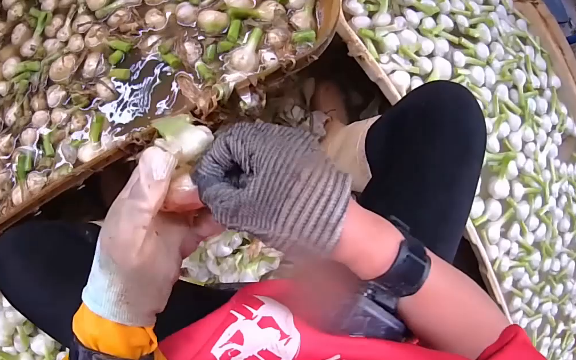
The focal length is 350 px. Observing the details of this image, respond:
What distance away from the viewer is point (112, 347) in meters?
0.223

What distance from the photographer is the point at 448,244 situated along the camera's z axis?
42.6 centimetres

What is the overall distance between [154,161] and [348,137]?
1.617ft

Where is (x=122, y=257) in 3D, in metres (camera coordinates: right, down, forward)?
(-0.110, 0.052, 0.213)

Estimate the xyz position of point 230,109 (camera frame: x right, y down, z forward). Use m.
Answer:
(-0.083, -0.105, 0.511)

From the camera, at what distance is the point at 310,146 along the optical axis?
0.774 feet

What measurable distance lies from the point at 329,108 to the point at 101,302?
665mm

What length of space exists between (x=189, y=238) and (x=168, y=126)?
0.098m

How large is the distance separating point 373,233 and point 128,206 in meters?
0.175

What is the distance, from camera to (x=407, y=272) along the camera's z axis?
0.246m

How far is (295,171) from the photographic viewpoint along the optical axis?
22.4 centimetres

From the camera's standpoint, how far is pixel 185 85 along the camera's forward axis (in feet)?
1.831

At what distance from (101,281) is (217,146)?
12.8cm

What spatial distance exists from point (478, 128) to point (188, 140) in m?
0.368

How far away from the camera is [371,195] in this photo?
463 millimetres

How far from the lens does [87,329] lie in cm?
21.8

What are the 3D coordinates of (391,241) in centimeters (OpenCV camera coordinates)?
(7.7, 4.5, 25.1)

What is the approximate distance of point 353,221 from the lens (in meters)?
0.256
